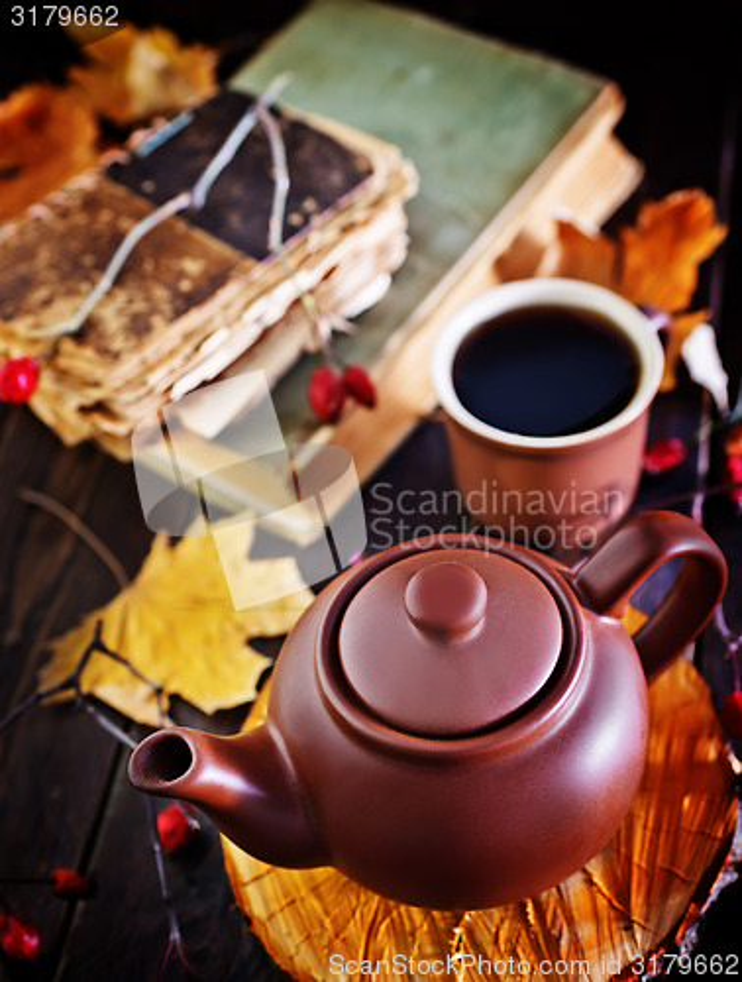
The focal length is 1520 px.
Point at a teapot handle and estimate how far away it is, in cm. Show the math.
Pixel: (640, 564)
Edge pixels: (636, 517), (680, 653)
Apparent size = √((680 − 636)² + (653 − 517)²) = 143 px
Real size ≈ 4.8 cm
Depth = focal length × real size ÷ apparent size = 1520 × 4.8 ÷ 143 = 51.0 cm
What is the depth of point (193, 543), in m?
0.692
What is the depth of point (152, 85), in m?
0.866
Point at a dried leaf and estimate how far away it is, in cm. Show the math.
Pixel: (185, 627)
Edge pixels: (42, 686), (297, 570)
Apparent size = √((297 − 42)² + (686 − 570)²) = 280 px
Real size ≈ 12.3 cm
Depth = focal length × real size ÷ apparent size = 1520 × 12.3 ÷ 280 = 66.8 cm
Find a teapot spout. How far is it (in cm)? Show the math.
Pixel: (234, 790)
Edge pixels: (146, 739), (328, 857)
Apparent size = √((328 − 146)² + (857 − 739)²) = 217 px
Real size ≈ 7.0 cm
Depth = focal length × real size ÷ apparent size = 1520 × 7.0 ÷ 217 = 49.0 cm
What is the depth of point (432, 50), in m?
0.814
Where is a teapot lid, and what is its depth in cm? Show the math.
Pixel: (450, 641)
Edge pixels: (340, 660), (560, 621)
Apparent size = √((560 − 340)² + (660 − 621)²) = 223 px
Real size ≈ 7.1 cm
Depth = focal length × real size ÷ apparent size = 1520 × 7.1 ÷ 223 = 48.4 cm
